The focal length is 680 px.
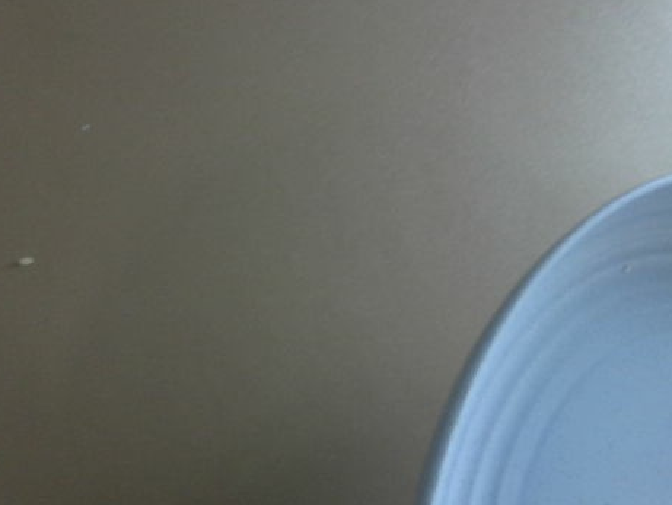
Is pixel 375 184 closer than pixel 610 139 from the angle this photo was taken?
Yes

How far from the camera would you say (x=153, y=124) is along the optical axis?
0.215 meters

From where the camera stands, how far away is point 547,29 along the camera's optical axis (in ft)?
0.909

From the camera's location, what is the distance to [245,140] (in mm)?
226

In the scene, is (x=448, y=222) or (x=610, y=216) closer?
(x=610, y=216)

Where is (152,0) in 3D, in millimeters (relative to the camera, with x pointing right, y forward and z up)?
(-58, 217, 79)

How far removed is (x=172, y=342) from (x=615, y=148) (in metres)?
0.198

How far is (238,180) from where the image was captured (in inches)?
8.79

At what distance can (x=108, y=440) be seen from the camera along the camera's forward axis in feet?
0.653

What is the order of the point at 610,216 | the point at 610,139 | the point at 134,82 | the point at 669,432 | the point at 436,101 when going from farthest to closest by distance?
1. the point at 610,139
2. the point at 436,101
3. the point at 134,82
4. the point at 669,432
5. the point at 610,216

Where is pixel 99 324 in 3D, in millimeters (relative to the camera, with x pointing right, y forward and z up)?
(-70, 202, -21)

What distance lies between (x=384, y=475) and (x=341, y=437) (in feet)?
0.067

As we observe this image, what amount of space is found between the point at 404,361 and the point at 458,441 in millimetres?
90

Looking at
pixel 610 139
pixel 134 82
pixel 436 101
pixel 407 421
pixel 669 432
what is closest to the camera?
pixel 669 432

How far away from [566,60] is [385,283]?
0.415 feet

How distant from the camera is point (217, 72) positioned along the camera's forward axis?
0.738 feet

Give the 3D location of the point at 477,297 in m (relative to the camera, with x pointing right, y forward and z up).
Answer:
(0.053, 0.251, -0.017)

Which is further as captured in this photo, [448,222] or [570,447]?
[448,222]

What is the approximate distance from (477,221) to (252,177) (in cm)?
8.7

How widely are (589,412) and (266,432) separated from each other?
0.099 metres

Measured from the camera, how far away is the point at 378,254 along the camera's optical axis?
0.783 feet

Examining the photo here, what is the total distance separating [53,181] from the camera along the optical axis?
202 millimetres

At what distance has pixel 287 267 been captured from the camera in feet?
0.741
